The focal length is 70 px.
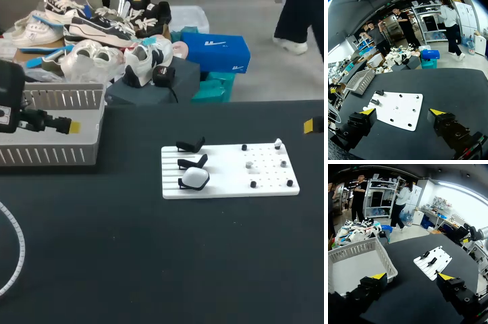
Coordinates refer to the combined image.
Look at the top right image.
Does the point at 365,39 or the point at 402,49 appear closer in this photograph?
the point at 402,49

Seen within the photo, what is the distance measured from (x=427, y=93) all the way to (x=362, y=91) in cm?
47.6

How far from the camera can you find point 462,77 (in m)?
0.28

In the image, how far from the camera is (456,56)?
157.3 cm

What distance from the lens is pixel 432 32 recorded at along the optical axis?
7.600 feet

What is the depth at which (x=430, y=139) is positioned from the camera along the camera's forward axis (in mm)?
164

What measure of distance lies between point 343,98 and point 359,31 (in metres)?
4.25

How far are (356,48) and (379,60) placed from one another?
392.5 cm

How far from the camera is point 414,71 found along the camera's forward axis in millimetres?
434

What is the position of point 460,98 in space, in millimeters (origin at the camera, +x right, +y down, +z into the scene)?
(217, 71, 222)

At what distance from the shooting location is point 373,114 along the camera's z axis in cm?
8.2

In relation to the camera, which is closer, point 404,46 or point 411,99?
point 411,99

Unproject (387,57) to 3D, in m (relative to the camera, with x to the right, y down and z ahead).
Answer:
(-0.424, -0.480, 1.387)

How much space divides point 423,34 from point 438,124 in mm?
3162

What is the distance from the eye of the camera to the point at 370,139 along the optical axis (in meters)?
0.20

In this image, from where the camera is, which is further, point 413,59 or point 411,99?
point 413,59

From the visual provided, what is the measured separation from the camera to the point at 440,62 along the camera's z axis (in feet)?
5.25
